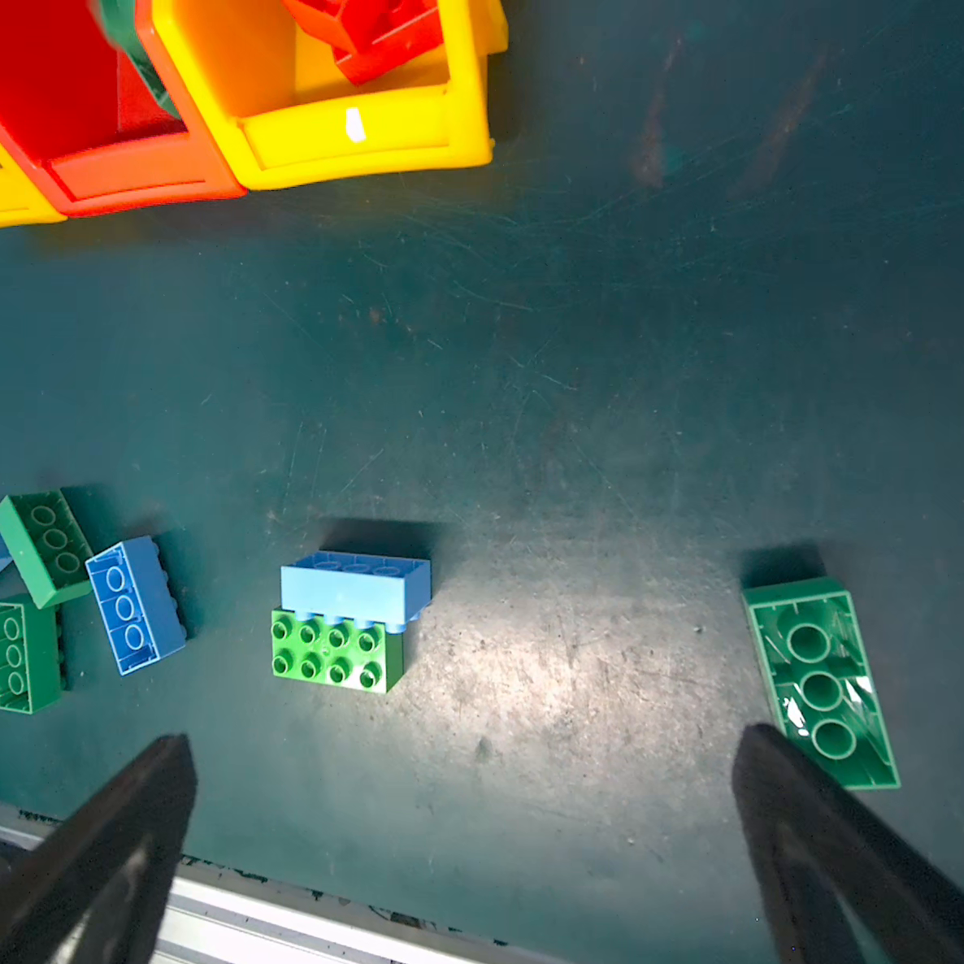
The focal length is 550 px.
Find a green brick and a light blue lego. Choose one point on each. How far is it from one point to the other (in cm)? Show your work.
Green brick: pixel (817, 675), depth ≈ 19.0 cm
Light blue lego: pixel (128, 580), depth ≈ 30.4 cm
Difference in the image plane ≈ 30.4 cm
Depth difference = 30.4 - 19.0 = 11.4 cm
Distance = √(difference in the image plane² + depth difference²) = √(30.4² + 11.4²) = 32.5 cm
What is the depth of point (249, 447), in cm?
29.4
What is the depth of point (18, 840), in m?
0.368
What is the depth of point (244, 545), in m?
0.299
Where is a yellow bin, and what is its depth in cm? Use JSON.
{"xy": [297, 127], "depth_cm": 22.7}
